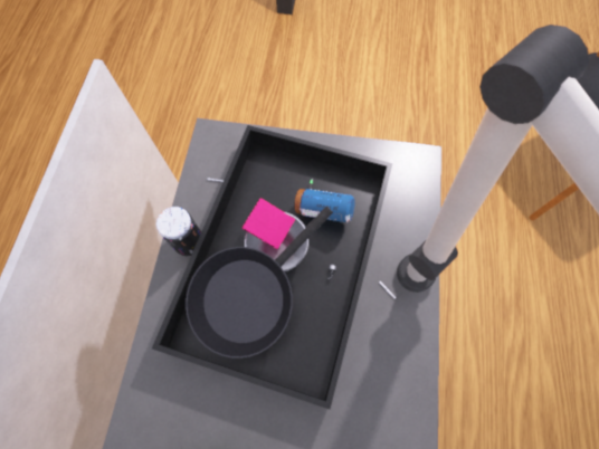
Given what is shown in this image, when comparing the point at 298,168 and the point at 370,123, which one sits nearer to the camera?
the point at 298,168

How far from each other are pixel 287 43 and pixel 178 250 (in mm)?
1642

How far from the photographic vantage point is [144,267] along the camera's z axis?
148.0 cm

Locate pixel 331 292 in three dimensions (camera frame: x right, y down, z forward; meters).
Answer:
(0.078, 0.165, 1.014)

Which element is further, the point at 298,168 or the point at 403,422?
the point at 298,168

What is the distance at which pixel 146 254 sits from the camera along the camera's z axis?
1.483 meters

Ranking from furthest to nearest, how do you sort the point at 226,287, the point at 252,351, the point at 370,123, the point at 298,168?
the point at 370,123, the point at 298,168, the point at 226,287, the point at 252,351

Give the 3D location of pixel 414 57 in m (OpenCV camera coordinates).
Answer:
(0.619, -0.904, 2.195)

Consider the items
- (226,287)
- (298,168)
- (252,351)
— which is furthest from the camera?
(298,168)

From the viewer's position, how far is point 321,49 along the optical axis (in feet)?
7.280

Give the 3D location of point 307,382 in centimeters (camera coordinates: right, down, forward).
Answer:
(1.9, 35.5, 94.3)

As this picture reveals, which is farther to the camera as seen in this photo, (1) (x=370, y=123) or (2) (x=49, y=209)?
(1) (x=370, y=123)

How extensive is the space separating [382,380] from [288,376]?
212 millimetres

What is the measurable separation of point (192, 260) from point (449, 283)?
1200 millimetres

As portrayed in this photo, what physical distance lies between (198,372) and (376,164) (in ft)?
2.174

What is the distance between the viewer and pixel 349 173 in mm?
1129

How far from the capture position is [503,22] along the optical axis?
2.279m

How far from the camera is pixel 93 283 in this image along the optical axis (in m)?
1.155

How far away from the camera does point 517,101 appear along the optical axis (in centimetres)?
40.8

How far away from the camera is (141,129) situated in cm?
130.3

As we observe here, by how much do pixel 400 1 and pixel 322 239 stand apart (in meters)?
1.921

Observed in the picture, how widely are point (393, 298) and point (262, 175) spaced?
1.550 ft

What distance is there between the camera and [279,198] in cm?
110.4
